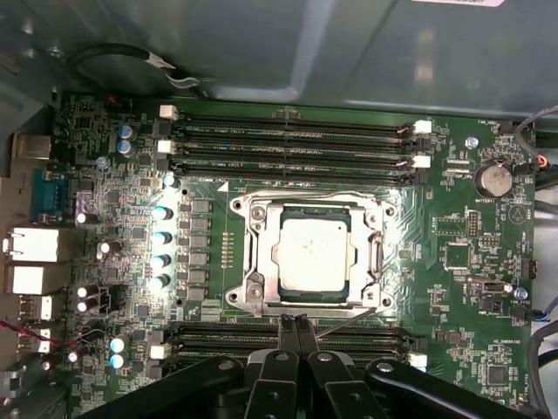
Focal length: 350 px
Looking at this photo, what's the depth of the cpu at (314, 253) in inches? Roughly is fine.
Roughly 8 inches.

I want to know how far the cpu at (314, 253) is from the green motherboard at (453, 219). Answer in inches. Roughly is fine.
Roughly 4 inches.

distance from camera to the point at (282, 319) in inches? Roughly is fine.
Roughly 6 inches.

